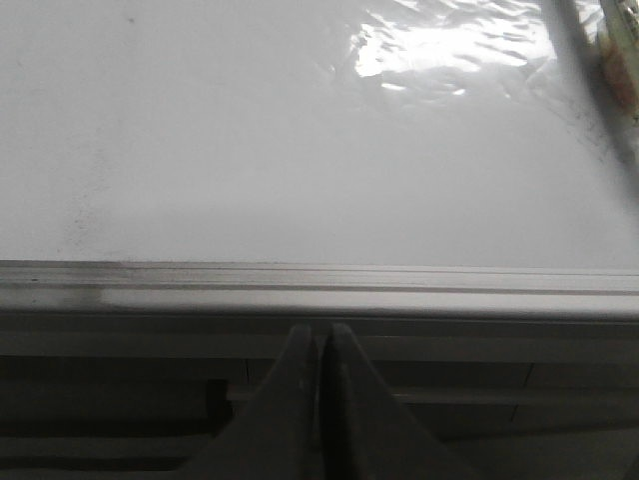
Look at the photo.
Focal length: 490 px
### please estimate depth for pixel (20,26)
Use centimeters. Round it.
21 centimeters

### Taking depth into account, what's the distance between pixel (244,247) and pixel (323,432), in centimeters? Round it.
11 centimeters

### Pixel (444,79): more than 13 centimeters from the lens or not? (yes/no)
yes

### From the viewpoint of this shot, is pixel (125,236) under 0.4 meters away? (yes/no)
yes

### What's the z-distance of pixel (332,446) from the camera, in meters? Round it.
0.09 meters

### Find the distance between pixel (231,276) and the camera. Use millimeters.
193 millimeters

